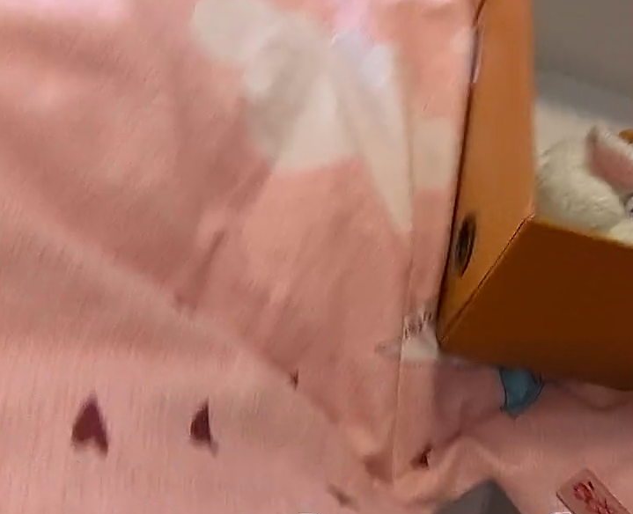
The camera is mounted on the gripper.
[INFO] sensor-to-spot at (451, 227) distance: 31 centimeters
[INFO] the spot at (172, 260) z-depth: 23 centimeters
[INFO] the spot at (107, 224) depth: 21 centimeters
